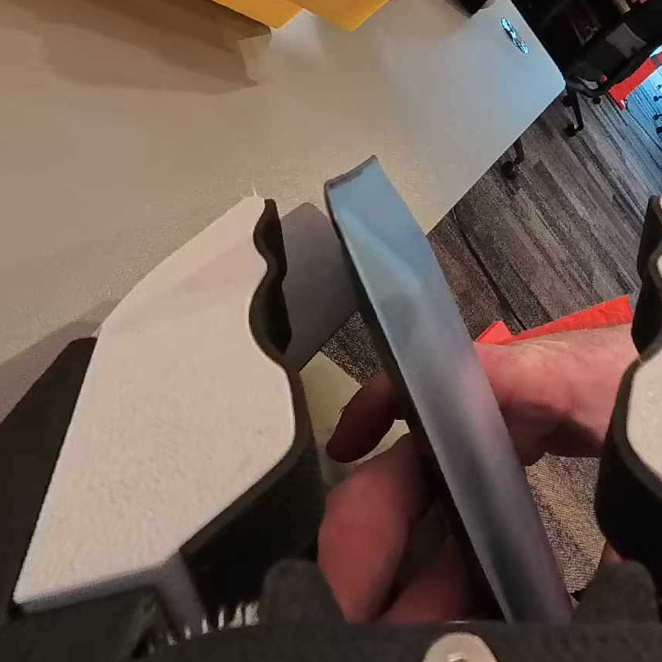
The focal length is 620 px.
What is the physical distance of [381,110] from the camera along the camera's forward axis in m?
0.264

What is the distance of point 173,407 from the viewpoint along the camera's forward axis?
8.5 cm

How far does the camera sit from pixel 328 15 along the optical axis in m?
0.207

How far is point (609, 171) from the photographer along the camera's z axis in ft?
11.072

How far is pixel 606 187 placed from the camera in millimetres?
3170

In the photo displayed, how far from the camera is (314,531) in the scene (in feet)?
0.278

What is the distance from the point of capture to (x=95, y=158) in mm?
159
